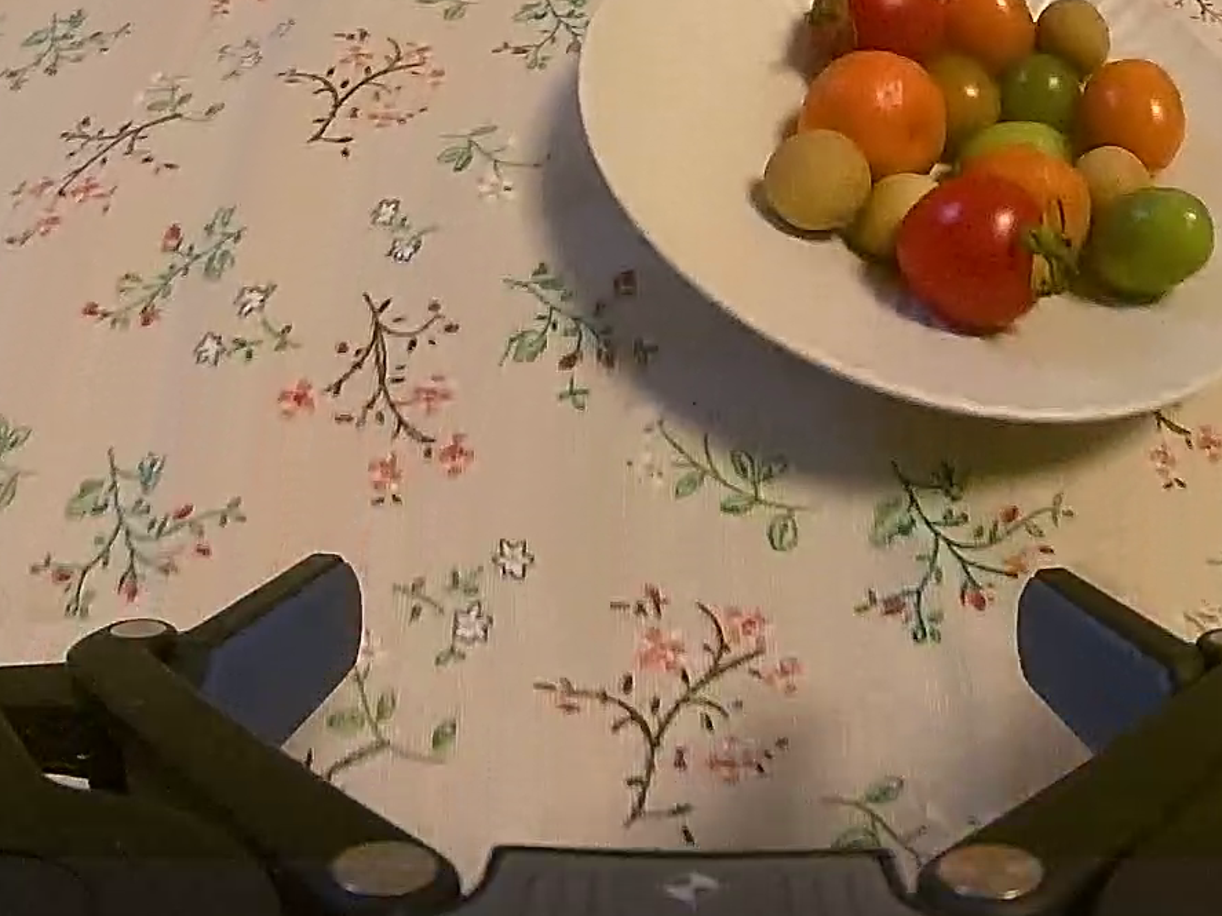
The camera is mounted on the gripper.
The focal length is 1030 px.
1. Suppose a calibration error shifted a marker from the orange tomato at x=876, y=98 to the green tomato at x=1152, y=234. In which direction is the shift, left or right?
right
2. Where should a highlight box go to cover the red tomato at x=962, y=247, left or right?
right
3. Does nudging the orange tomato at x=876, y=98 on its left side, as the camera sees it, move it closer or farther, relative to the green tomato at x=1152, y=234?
closer
